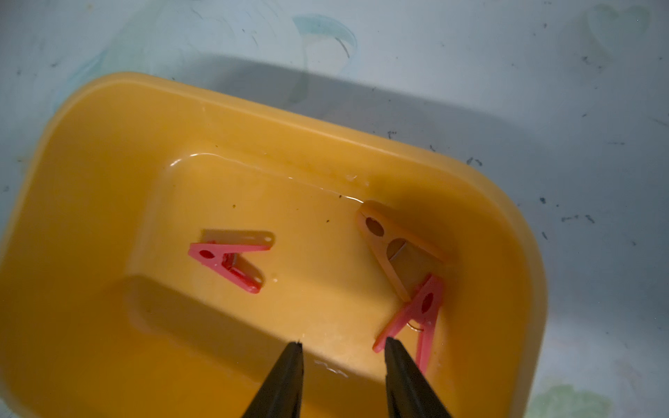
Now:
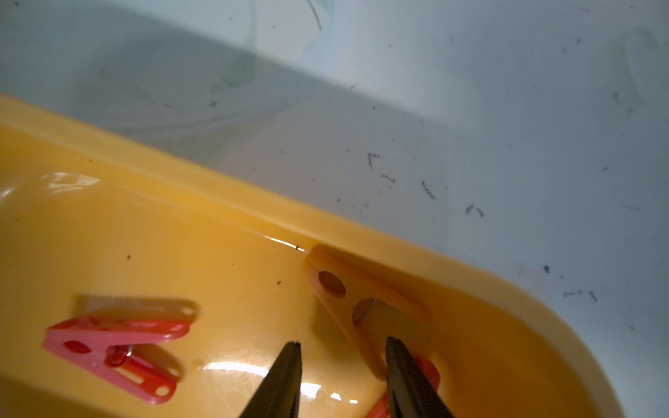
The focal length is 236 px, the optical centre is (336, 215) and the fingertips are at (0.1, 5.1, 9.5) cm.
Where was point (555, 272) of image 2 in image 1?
[551, 202]
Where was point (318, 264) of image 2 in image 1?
[366, 212]
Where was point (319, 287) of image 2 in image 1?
[365, 228]
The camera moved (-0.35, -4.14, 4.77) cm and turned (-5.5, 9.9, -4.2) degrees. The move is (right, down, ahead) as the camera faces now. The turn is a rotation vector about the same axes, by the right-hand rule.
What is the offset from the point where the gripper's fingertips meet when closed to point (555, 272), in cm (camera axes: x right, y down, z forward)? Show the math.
Same point in image 1: (551, 202)
Lens distortion: small
Corrected for the turn = (551, 202) rotated by (5.5, -9.9, 4.2) degrees = (488, 195)
Parallax in y = 195 - 272 = -77 px
Pixels from centre = 195 - 215 = -20 px
Depth = (focal length * move down - pixels from centre * move ahead) / parallax = (236 * (-4.14) - (-20) * 4.77) / (-77) = (-977.04 - (-95.4)) / (-77) = -881.64 / (-77) = 11.4 cm
Right of the camera: about 10.6 cm
Down from the camera: about 2.6 cm
From the fingertips = (right, down, depth) - fingertips = (10.6, 2.6, 11.4) - (0.1, 5.1, 9.5) = (10.5, -2.5, 1.9) cm
Is that point where the fingertips would close? no
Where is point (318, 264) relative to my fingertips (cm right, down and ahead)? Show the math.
Same point in image 1: (366, 212)
Lens distortion: small
Corrected for the turn = (366, 212) rotated by (5.5, -9.9, 4.2) degrees = (326, 190)
Parallax in y = 190 - 264 = -74 px
Pixels from centre = 190 - 215 = -25 px
Depth = (focal length * move down - pixels from centre * move ahead) / parallax = (236 * (-4.14) - (-25) * 4.77) / (-74) = (-977.04 - (-119.25)) / (-74) = -857.79 / (-74) = 11.6 cm
Right of the camera: about -0.9 cm
Down from the camera: about 2.2 cm
From the fingertips = (right, down, depth) - fingertips = (-0.9, 2.2, 11.6) - (0.1, 5.1, 9.5) = (-1.0, -2.9, 2.1) cm
Is that point where the fingertips would close? no
